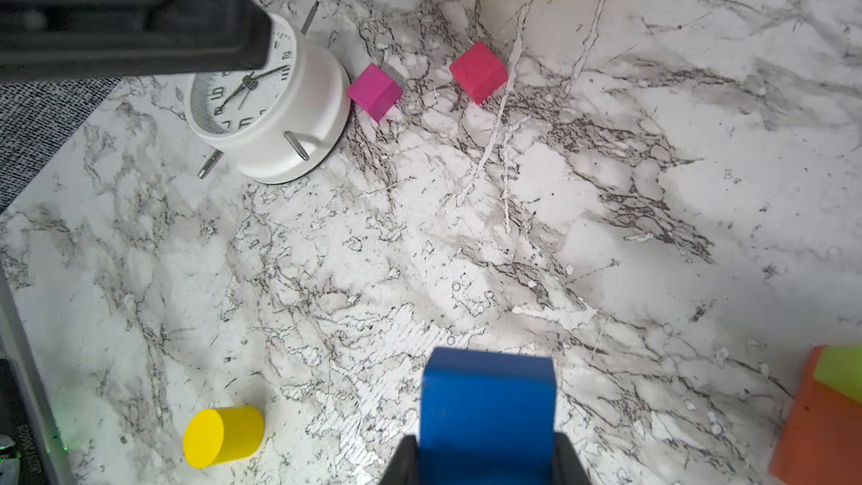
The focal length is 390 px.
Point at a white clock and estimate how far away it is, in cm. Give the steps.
Position in the image: (261, 101)
Edge pixels: (216, 150), (335, 57)
Size in the image = √((335 − 216)² + (150 − 57)²) = 151 px
True size ≈ 10.6 cm
Distance = focal length × true size ÷ size in the image = 390 × 10.6 ÷ 151 = 27.4 cm
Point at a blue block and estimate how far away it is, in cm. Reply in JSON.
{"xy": [486, 401], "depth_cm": 8.5}
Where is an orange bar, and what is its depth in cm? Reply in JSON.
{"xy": [827, 443], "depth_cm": 16.3}
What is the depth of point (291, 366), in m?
0.259
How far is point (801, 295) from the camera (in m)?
0.194
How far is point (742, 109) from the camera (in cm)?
22.8
